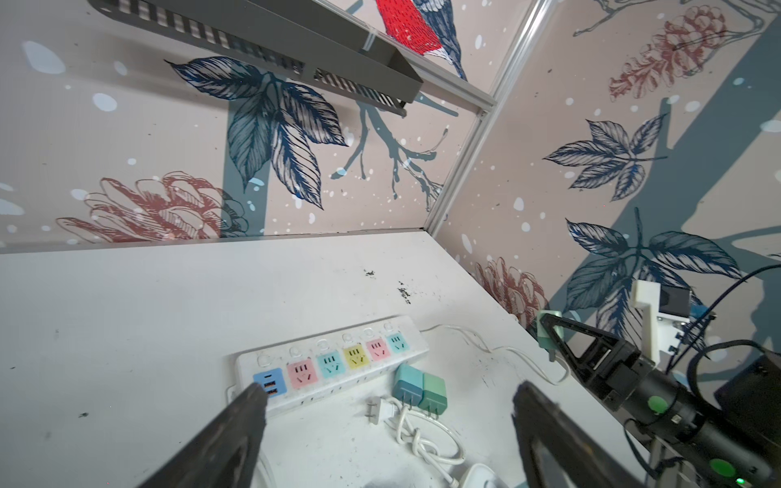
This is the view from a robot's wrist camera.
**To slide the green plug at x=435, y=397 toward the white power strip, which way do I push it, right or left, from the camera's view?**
left

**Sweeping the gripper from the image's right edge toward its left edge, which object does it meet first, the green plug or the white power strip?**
the green plug

